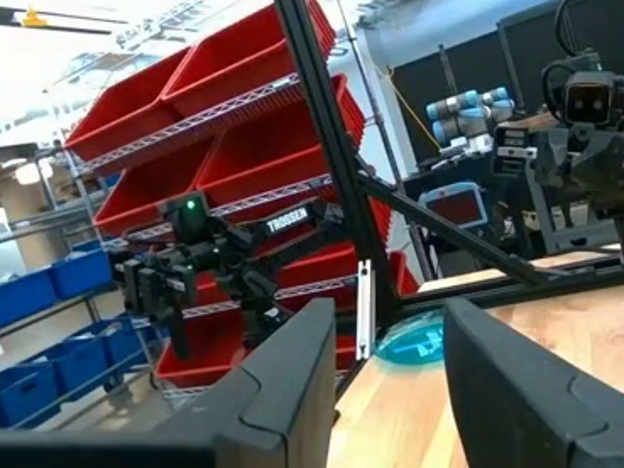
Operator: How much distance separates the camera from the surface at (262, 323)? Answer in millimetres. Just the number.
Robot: 968
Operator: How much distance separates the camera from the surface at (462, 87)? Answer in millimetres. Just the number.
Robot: 3305
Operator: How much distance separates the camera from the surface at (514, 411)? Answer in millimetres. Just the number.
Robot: 72
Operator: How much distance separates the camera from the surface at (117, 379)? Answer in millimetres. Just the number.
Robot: 3074
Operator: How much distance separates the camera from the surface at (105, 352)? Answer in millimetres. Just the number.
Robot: 3037
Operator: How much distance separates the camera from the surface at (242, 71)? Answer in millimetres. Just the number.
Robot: 1583
